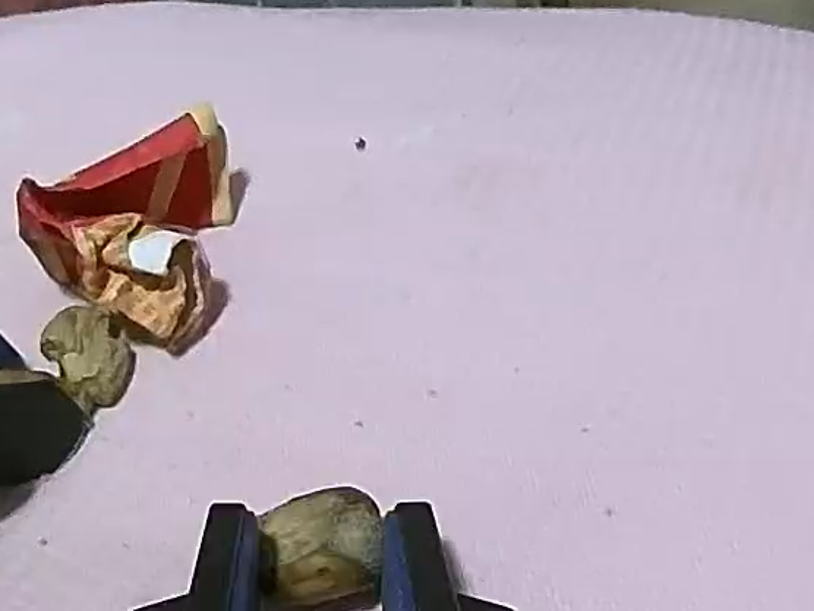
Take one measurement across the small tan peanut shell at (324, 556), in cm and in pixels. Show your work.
Real span ~ 1.7 cm
Edge pixels: (316, 491), (332, 607)
Span in the image = sqrt((332 - 316)**2 + (607 - 491)**2) = 117 px
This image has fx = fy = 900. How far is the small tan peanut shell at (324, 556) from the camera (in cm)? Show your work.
Distance from the camera = focal length * real span / span in the image = 900 * 1.7 / 117 = 13.1 cm
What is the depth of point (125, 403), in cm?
16.4
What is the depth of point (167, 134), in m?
0.20
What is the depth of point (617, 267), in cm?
15.9
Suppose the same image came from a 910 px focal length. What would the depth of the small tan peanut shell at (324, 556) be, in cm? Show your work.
Distance from the camera = focal length * real span / span in the image = 910 * 1.7 / 117 = 13.2 cm
